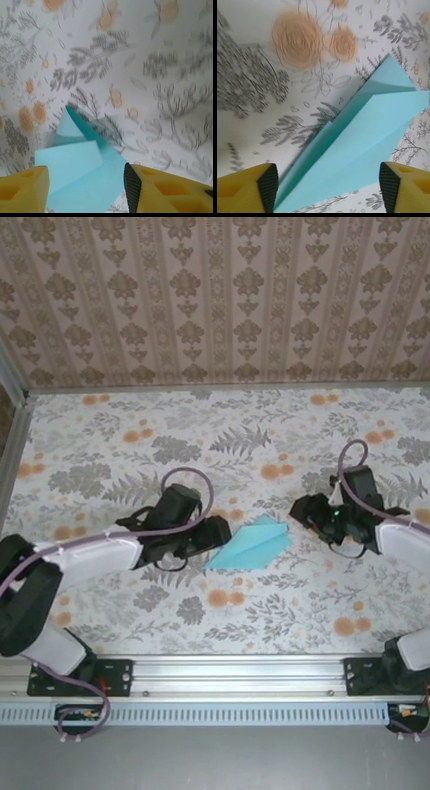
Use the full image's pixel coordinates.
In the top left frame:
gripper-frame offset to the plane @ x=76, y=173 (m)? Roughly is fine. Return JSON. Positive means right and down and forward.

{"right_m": -0.01, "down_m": 0.07, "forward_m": 0.06}

